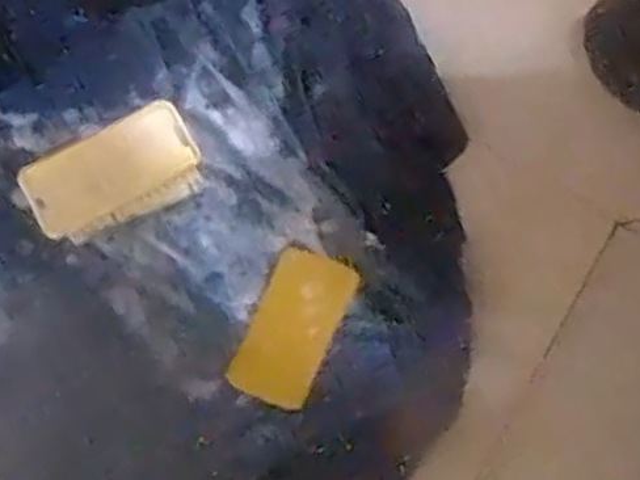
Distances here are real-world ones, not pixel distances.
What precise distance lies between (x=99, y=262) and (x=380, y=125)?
0.21 meters

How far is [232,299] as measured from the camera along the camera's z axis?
1.840 feet

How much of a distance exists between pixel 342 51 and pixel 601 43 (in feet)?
0.58

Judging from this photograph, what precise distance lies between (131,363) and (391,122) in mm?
238

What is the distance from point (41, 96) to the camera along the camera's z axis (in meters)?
0.54

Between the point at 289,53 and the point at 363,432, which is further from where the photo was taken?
the point at 289,53

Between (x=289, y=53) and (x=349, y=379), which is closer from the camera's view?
(x=349, y=379)

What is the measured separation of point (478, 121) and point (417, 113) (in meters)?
0.04

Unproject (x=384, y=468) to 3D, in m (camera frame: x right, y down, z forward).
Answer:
(0.040, 0.143, 0.540)

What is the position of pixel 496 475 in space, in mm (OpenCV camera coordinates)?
(109, 146, 539)

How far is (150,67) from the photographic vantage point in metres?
0.57

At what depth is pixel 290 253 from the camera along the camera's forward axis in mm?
561

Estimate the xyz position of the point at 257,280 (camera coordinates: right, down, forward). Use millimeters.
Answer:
(-41, 26, 562)

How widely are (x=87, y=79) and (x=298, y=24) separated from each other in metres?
0.15

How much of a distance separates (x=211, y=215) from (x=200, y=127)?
0.198ft

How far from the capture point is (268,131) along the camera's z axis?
23.10 inches

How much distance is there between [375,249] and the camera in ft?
1.84

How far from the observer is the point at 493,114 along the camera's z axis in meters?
0.60

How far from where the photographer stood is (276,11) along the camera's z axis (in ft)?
1.98

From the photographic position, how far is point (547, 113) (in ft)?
1.98
